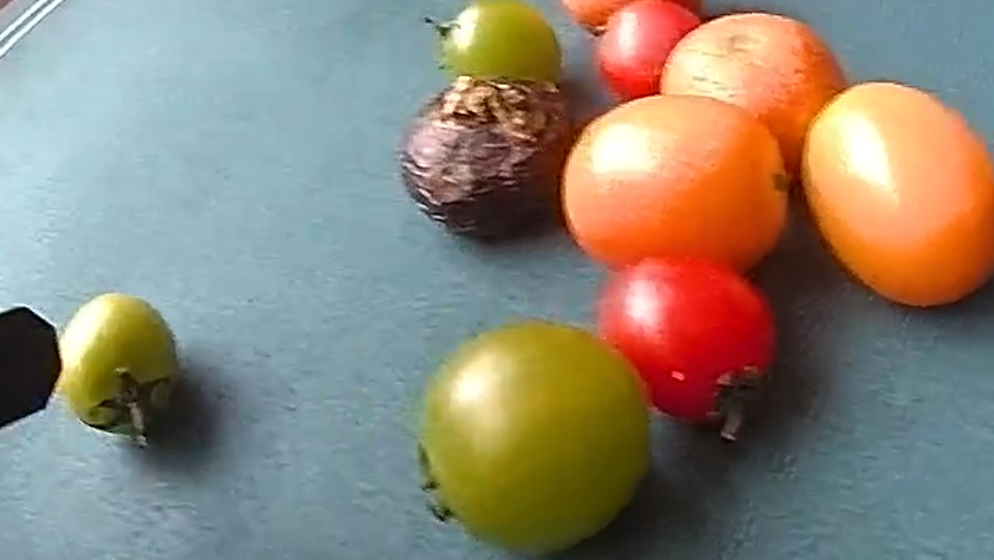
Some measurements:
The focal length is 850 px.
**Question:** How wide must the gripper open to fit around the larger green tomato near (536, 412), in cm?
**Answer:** 3.4

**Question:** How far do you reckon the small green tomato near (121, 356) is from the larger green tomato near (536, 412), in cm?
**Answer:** 9.5

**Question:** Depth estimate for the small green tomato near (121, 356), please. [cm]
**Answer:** 15.0

